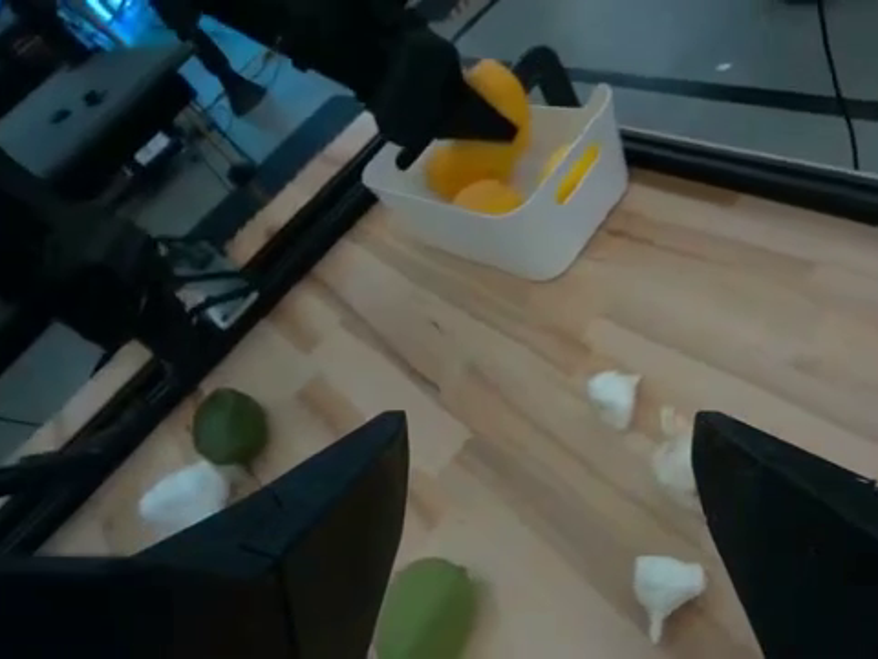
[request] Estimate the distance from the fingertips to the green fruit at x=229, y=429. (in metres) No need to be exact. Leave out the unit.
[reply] 0.42
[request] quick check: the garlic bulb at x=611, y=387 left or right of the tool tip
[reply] right
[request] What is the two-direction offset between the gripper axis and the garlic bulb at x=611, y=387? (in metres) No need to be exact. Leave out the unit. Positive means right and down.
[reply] (0.05, 0.10)
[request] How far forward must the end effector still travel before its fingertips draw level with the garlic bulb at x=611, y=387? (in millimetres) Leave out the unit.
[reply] 224
